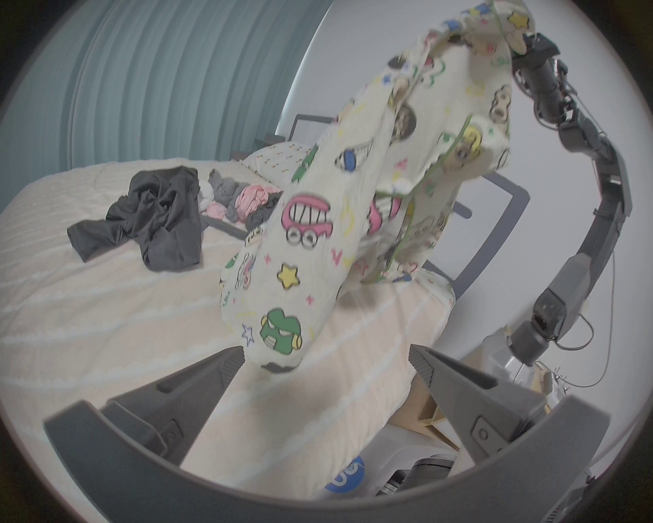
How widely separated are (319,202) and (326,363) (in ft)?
0.719

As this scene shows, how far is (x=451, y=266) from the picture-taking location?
0.582m

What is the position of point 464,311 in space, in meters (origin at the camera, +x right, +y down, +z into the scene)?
(0.554, 0.200, 0.570)

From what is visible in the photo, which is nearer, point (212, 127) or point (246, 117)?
point (212, 127)

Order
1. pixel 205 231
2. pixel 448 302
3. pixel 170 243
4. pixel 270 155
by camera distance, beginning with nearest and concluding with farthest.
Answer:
pixel 170 243 < pixel 205 231 < pixel 448 302 < pixel 270 155

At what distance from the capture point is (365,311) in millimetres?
349

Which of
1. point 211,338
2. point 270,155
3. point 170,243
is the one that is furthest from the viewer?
point 270,155

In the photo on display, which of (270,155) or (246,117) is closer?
(270,155)

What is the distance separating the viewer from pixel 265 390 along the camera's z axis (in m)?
0.177

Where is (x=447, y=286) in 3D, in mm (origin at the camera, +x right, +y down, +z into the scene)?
(443, 94, 556)

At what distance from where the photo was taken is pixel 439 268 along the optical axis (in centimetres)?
61.5

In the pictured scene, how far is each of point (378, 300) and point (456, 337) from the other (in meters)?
0.538

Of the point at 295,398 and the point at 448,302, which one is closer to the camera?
the point at 295,398

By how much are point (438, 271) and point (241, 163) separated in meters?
1.297

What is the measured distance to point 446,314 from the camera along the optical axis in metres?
0.450

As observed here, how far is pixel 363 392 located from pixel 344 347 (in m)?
0.075

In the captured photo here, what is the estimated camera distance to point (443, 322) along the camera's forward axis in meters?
0.419

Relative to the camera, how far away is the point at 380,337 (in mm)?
305

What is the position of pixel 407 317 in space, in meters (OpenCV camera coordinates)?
(0.194, 0.132, 0.380)

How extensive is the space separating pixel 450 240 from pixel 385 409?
605mm

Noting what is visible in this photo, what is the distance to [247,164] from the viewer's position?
0.985 metres

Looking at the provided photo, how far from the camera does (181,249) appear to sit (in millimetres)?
257

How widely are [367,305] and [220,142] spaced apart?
5.365ft
